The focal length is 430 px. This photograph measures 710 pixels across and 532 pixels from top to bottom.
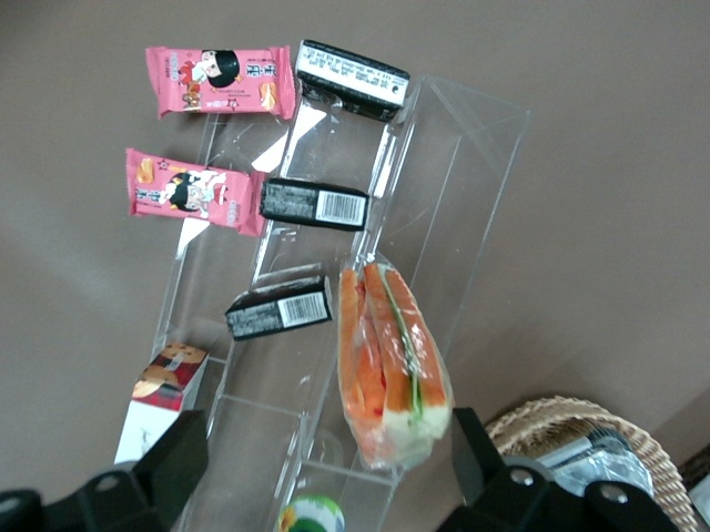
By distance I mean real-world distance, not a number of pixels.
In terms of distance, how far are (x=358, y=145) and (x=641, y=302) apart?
35.6 centimetres

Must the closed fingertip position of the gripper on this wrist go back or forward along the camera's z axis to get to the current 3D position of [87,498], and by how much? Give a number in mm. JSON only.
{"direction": "back", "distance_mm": 63}

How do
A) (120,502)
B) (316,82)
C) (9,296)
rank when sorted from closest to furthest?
(120,502) < (316,82) < (9,296)

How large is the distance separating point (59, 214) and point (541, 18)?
20.30 inches

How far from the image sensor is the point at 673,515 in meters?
0.47

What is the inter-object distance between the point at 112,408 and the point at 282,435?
187mm

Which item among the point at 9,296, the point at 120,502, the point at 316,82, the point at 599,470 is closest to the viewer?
the point at 120,502

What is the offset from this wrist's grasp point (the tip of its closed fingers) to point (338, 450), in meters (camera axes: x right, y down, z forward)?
(-0.014, 0.155, 0.328)

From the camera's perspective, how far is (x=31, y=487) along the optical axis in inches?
18.67

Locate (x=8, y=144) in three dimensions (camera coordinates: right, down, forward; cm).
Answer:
(-34.1, -11.9, 41.1)

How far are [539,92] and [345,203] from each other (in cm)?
26.5

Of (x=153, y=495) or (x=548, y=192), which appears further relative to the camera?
(x=548, y=192)

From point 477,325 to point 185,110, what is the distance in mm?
354

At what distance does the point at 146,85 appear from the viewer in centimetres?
40.8

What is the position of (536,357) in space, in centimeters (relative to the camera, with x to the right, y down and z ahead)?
(19.8, 10.2, 47.7)

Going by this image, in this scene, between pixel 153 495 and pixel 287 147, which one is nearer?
pixel 153 495

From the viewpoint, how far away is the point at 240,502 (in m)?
0.49

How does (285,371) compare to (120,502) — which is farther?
(285,371)

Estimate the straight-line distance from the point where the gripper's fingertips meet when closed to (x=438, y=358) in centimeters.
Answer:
8.2

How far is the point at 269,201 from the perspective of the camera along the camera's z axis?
0.29 metres

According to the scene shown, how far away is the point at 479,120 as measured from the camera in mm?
428

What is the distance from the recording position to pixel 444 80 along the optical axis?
0.42m

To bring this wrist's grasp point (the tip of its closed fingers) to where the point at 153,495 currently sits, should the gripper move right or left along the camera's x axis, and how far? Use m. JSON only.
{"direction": "left", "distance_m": 0.041}

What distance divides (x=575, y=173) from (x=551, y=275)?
11.0 cm

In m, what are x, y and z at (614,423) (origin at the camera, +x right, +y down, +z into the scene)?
(0.260, 0.161, 0.433)

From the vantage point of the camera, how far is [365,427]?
211mm

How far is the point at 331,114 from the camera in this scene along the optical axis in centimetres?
41.8
